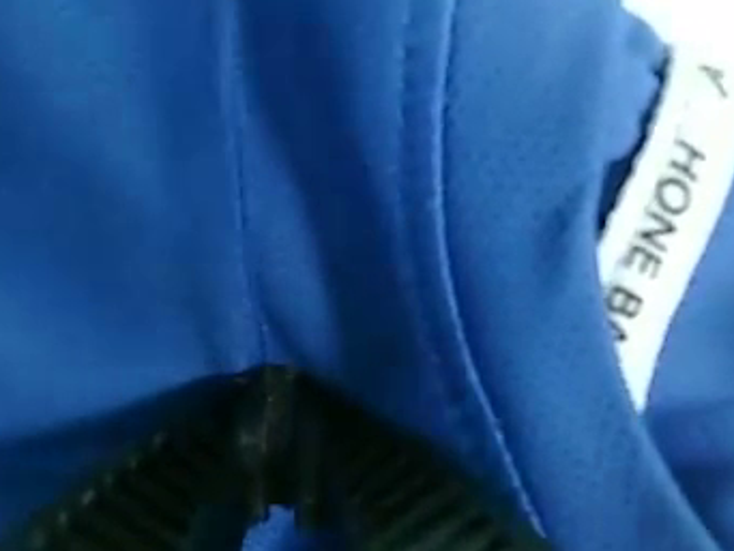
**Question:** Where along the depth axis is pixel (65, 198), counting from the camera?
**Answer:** 11.5cm

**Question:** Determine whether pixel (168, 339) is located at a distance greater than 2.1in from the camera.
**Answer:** Yes

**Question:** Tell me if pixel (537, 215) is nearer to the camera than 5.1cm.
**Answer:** No

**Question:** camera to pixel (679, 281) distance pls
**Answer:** 11.8cm

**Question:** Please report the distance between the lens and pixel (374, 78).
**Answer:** 10.7cm

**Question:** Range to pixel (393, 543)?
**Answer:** 9.7cm

